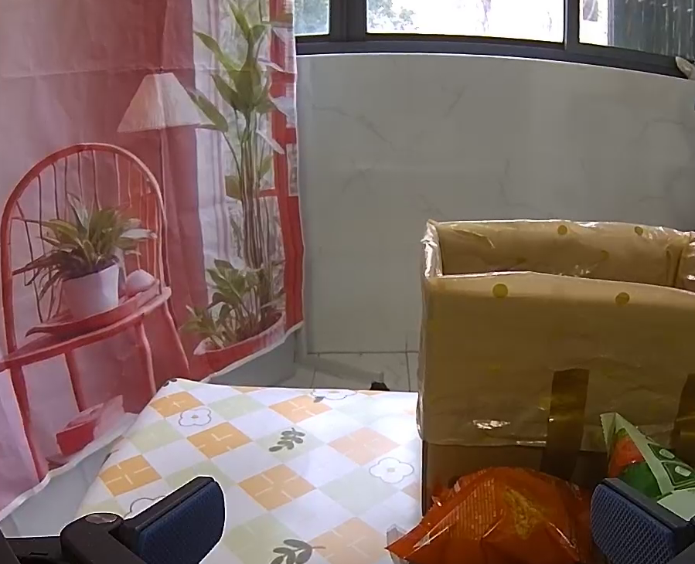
Input: Next, the distance between point (582, 176) and point (452, 355). [cm] Roughly is fine. Write numbers in words.
Output: One hundred thirty-nine centimetres
Input: Using depth, how far is point (291, 48) from point (306, 251) (cm)? Roughly is fine. Write numbers in words.
Output: Fifty-nine centimetres
Input: Pick the farther one: point (452, 355) or point (397, 222).
Output: Point (397, 222)
Input: Guess how far point (631, 409) is from the lens. [cm] Roughly is fine. Write numbers in words.
Output: Thirty-nine centimetres
Input: Point (397, 222) to point (666, 113), how far (cm)? Roughly is fine. Write numbers in words.
Output: Eighty-seven centimetres
Input: Check: point (666, 113) nearer than 87 centimetres to camera? Write 1 for yes and 0 for no.
Output: 0
Input: Which has the larger distance to the camera, point (291, 48) or point (306, 251)?
Output: Point (306, 251)
Input: What's the distance from my viewpoint to point (582, 176) (cm)? Roughly is fine. Write numbers in words.
Output: One hundred fifty-nine centimetres
